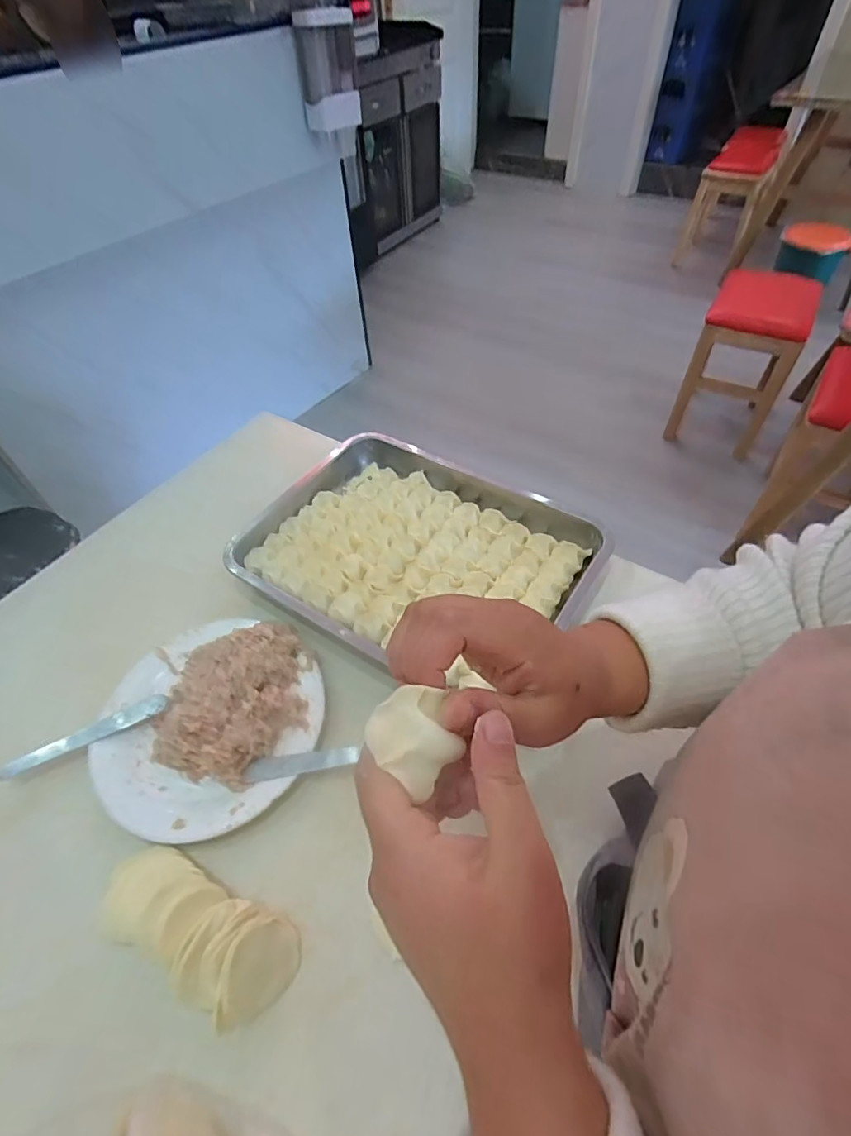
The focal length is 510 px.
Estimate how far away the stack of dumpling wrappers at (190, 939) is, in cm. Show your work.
Opposite edges: (124, 860), (279, 998)
True size ≈ 16.2 cm
Size in pixels = √((279 − 124)² + (998 − 860)²) = 208 px
Distance from the camera = focal length × true size ÷ size in pixels = 510 × 16.2 ÷ 208 = 39.7 cm
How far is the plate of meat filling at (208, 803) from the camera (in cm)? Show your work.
Opposite edges: (90, 746), (315, 746)
True size ≈ 22.6 cm
Size in pixels = 315 − 90 = 225 px
Distance from the camera = focal length × true size ÷ size in pixels = 510 × 22.6 ÷ 225 = 51.2 cm
